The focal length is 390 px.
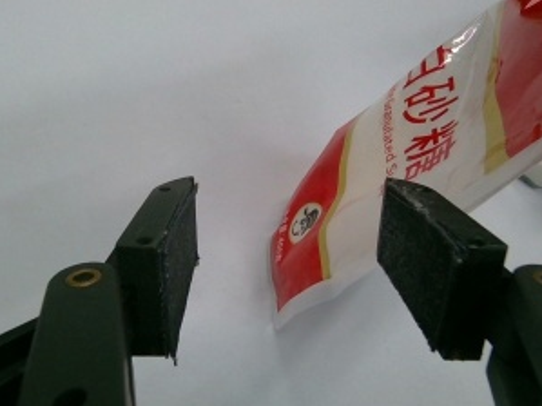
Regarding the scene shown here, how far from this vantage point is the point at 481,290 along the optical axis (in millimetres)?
76

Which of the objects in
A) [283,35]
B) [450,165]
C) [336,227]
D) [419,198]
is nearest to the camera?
[419,198]

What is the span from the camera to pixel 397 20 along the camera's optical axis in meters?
0.40

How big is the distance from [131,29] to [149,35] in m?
0.01

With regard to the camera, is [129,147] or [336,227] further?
[129,147]

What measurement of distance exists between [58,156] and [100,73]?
0.215 ft

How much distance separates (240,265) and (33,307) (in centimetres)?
9.9

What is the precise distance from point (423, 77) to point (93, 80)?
0.605ft

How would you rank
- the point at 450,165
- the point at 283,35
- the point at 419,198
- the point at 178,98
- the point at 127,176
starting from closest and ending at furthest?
1. the point at 419,198
2. the point at 450,165
3. the point at 127,176
4. the point at 178,98
5. the point at 283,35

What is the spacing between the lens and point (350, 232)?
0.16m

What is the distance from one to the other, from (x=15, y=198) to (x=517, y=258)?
333 mm

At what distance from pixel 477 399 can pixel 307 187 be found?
0.524 ft

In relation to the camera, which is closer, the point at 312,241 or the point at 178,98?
the point at 312,241

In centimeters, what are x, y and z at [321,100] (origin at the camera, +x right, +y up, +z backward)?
(3.8, 7.8, -30.0)

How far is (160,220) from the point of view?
84 mm

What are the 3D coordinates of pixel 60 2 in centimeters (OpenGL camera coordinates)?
(-14.0, 13.3, -25.2)

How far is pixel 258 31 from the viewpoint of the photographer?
31.0cm

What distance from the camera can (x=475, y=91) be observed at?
0.13 meters

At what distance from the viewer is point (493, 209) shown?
0.32m

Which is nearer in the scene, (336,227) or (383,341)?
(336,227)

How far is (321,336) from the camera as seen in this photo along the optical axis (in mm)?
211

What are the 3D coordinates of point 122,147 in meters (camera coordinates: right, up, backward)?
(-0.084, 0.031, -0.219)

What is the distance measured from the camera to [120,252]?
2.90 inches
